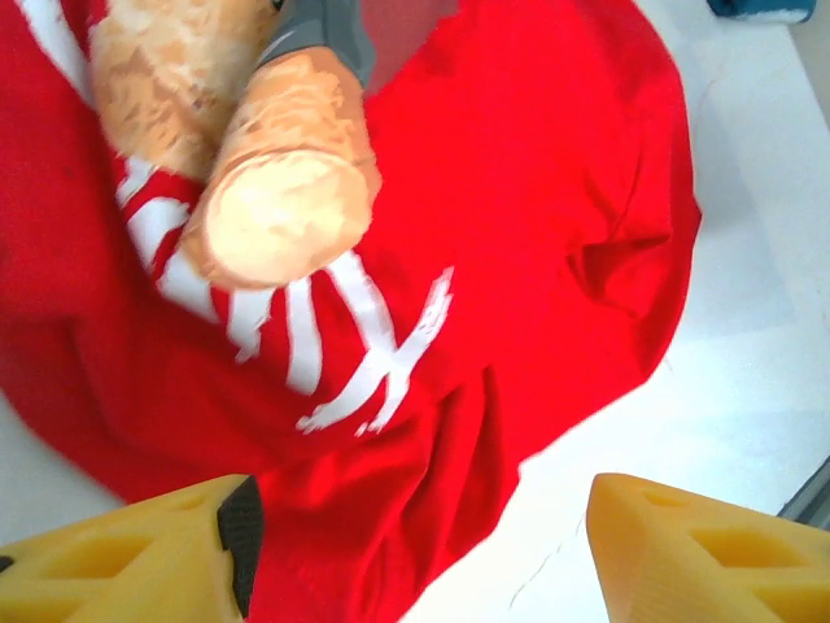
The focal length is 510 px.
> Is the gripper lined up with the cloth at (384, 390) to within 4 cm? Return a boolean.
true
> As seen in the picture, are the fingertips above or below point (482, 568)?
above
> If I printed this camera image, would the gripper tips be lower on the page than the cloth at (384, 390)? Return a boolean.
true
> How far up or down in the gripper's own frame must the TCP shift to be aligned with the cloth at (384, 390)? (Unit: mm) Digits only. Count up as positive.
-22
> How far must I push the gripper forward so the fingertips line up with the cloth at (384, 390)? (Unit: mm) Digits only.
67
